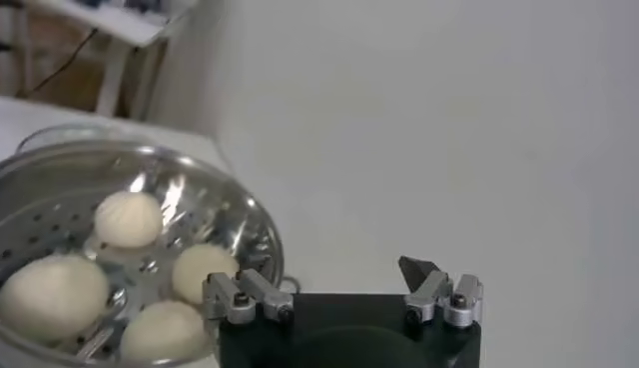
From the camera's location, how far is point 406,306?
15.4 cm

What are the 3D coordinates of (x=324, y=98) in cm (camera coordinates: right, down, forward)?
(0.4, -17.5, 65.9)

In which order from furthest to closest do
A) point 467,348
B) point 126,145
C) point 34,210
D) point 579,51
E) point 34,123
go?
point 34,123
point 126,145
point 34,210
point 579,51
point 467,348

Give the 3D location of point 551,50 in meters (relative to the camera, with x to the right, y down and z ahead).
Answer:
(0.236, -0.139, 0.335)

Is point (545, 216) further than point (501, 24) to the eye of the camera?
No

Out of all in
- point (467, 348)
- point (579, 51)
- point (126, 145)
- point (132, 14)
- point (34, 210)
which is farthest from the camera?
point (132, 14)

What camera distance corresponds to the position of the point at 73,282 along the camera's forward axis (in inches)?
11.99

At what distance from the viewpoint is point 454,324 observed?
149 mm

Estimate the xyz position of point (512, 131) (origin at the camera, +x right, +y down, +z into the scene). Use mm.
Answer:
(211, -60, 362)

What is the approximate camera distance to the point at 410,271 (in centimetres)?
20.6

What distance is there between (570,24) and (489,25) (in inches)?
3.53

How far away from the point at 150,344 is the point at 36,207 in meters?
0.223

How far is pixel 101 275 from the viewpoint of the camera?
331mm

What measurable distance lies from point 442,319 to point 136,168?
44.4 centimetres

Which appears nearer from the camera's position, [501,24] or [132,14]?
[501,24]

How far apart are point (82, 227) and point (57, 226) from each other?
0.93 inches

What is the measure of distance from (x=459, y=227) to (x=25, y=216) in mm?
498

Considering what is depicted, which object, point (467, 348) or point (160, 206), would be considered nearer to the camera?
point (467, 348)

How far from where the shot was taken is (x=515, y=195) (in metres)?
0.354

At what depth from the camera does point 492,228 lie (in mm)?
369

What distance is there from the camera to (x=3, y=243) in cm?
32.8

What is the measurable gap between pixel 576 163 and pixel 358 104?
0.339 metres

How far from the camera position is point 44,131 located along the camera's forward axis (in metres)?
0.630
